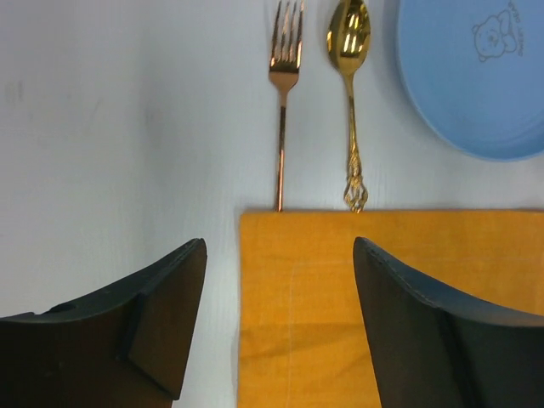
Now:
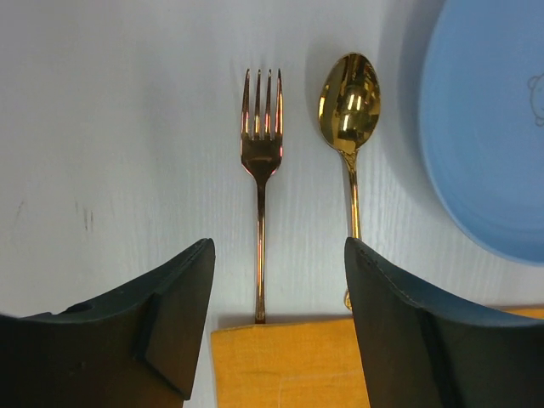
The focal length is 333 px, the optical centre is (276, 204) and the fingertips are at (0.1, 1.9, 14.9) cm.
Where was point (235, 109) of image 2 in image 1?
[266, 38]
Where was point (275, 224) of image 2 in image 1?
[293, 130]
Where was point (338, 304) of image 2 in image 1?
[339, 200]
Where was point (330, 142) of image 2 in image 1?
[334, 65]
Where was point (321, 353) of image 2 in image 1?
[326, 240]
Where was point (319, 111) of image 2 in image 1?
[327, 39]
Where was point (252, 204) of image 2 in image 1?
[275, 111]
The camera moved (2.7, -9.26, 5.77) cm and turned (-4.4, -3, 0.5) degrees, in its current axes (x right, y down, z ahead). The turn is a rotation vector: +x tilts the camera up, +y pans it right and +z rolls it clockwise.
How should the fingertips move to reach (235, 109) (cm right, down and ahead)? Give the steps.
In image 1: (266, 38)
Lens distortion: small
Corrected for the turn = (266, 38) rotated by (4.4, 3, -0.5) degrees = (282, 5)
Parallax in y = 5 - 109 = -104 px
Pixels from centre = 5 - 204 = -199 px
Depth = (focal length * move down - pixels from centre * move ahead) / parallax = (333 * (-9.26) - (-199) * 5.77) / (-104) = (-3083.58 - (-1148.23)) / (-104) = -1935.35 / (-104) = 18.6 cm
Right of the camera = (x - centre x) * depth / focal length = (235 - 276) * 18.6 / 333 = -2.3 cm
Down from the camera = (y - centre y) * depth / focal length = (109 - 204) * 18.6 / 333 = -5.3 cm
Offset = (right, down, depth) - fingertips = (-2.3, -5.3, 18.6) - (0.1, 1.9, 14.9) = (-2.4, -7.2, 3.7) cm
Between the fingers? no
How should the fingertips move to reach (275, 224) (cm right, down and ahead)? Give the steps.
In image 1: (293, 130)
Lens distortion: small
Corrected for the turn = (293, 130) rotated by (4.4, 3, -0.5) degrees = (310, 102)
Parallax in y = 102 - 224 = -122 px
Pixels from centre = 102 - 204 = -102 px
Depth = (focal length * move down - pixels from centre * move ahead) / parallax = (333 * (-9.26) - (-102) * 5.77) / (-122) = (-3083.58 - (-588.54)) / (-122) = -2495.04 / (-122) = 20.5 cm
Right of the camera = (x - centre x) * depth / focal length = (275 - 276) * 20.5 / 333 = -0.1 cm
Down from the camera = (y - centre y) * depth / focal length = (224 - 204) * 20.5 / 333 = 1.2 cm
Offset = (right, down, depth) - fingertips = (-0.1, 1.2, 20.5) - (0.1, 1.9, 14.9) = (-0.2, -0.7, 5.6) cm
Between the fingers? no
